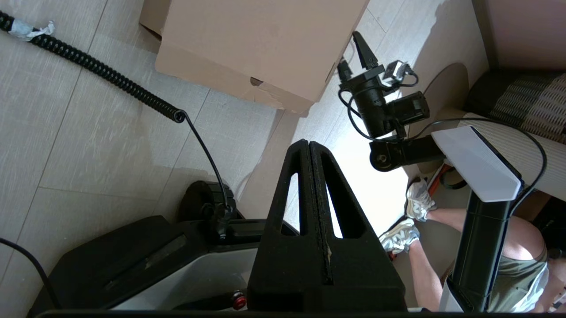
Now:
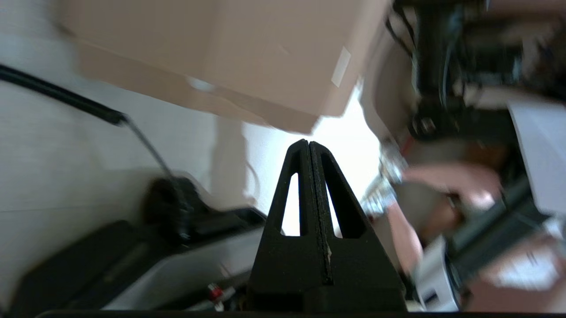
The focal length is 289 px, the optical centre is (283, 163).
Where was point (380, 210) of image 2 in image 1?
[400, 246]
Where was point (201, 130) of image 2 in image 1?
[244, 140]
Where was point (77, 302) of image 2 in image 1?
[115, 283]
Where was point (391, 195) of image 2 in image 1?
[414, 234]
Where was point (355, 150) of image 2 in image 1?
[383, 183]
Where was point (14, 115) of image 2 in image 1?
[89, 102]
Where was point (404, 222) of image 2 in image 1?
[425, 263]
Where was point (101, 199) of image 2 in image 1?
[143, 192]
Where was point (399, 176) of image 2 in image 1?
[424, 213]
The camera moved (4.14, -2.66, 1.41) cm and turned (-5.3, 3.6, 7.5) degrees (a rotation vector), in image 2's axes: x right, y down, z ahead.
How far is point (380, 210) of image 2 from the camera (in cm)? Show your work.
In image 1: (400, 246)
Lens distortion: small
Without the rotation = (400, 246) rotated by (5.3, -3.6, -7.5) degrees = (385, 202)
Disparity in y = 202 - 210 = -8 px, too small to triangulate
Depth: about 155.3 cm
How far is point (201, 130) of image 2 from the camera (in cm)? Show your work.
In image 1: (244, 140)
Lens distortion: small
Without the rotation = (244, 140) rotated by (5.3, -3.6, -7.5) degrees = (220, 119)
Disparity in x = 220 - 201 = 19 px
Pixels from centre = 220 - 283 = -63 px
Depth = (focal length * move right - pixels from centre * move ahead) / disparity = (289 * 4.14 - (-63) * 1.41) / 19 = (1196.46 - (-88.83)) / 19 = 1285.29 / 19 = 67.6 cm
